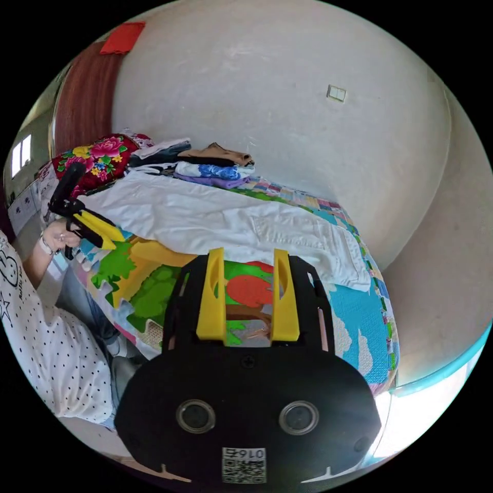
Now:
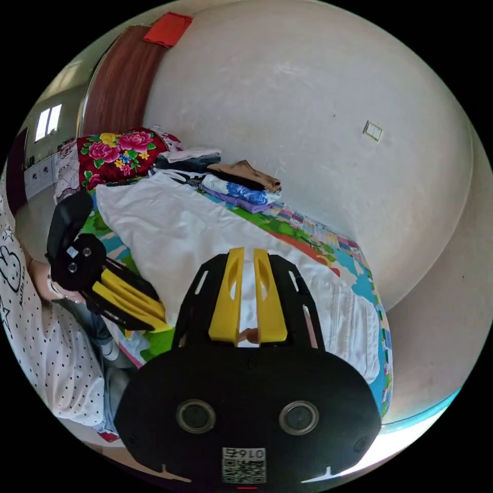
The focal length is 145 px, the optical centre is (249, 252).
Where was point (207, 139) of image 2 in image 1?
[175, 131]
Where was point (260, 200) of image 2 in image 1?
[231, 174]
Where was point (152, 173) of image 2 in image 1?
[127, 173]
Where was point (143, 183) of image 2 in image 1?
[120, 183]
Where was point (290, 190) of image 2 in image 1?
[263, 162]
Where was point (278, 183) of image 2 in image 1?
[247, 156]
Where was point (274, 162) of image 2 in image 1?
[243, 139]
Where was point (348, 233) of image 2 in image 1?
[328, 195]
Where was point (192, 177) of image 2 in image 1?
[165, 168]
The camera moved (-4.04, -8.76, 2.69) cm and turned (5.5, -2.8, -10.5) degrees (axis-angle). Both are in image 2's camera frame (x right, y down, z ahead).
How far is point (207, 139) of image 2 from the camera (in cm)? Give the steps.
Match in image 1: (175, 131)
Lens distortion: too large to triangulate
Depth ≈ 107.8 cm
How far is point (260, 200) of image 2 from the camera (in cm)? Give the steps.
Match in image 1: (231, 174)
Lens distortion: too large to triangulate
Depth ≈ 78.4 cm
